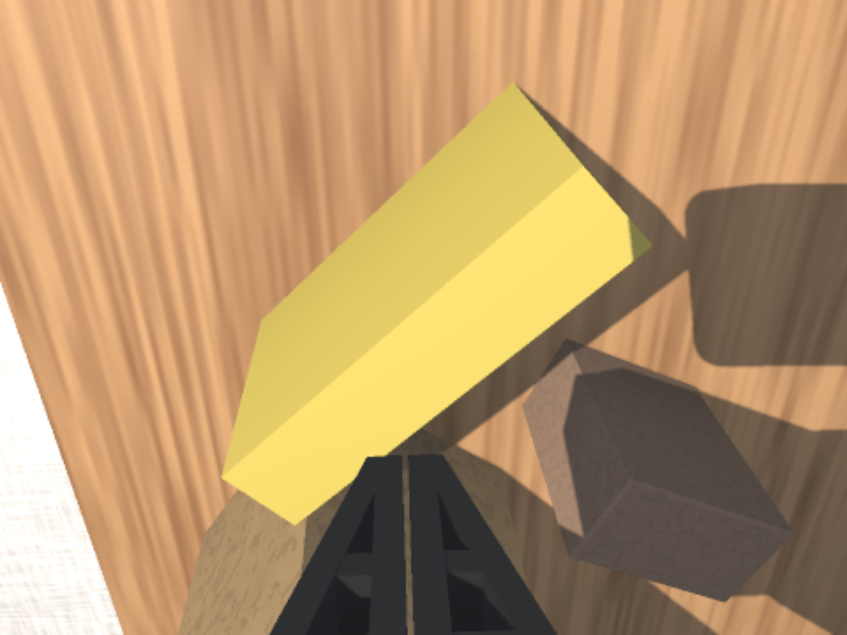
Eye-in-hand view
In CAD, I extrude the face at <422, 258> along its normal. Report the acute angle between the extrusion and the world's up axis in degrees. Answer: 90 deg
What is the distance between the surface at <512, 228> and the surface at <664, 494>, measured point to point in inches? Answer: 3 inches
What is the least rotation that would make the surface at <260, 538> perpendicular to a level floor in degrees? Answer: 0 deg
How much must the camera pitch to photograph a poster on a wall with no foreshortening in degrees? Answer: 59 deg
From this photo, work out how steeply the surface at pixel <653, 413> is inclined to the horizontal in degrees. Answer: 90 deg
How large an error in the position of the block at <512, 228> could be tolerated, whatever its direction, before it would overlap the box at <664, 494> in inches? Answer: 2 inches
